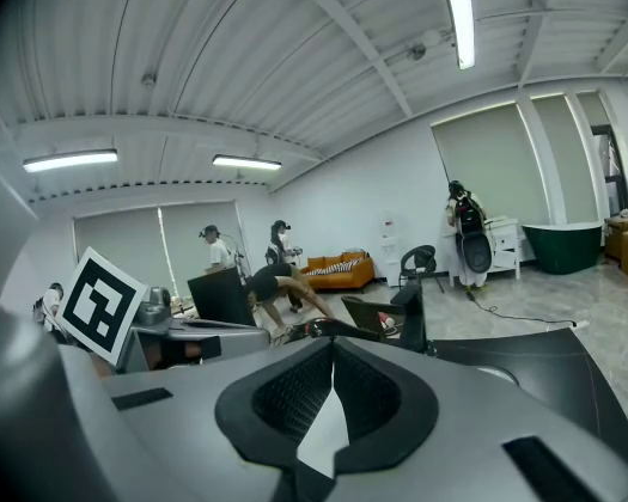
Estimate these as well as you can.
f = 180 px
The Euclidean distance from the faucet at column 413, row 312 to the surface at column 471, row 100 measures 11.9 feet.
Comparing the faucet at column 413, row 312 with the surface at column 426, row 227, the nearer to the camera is the faucet at column 413, row 312.
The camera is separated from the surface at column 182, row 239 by 11.0 feet.
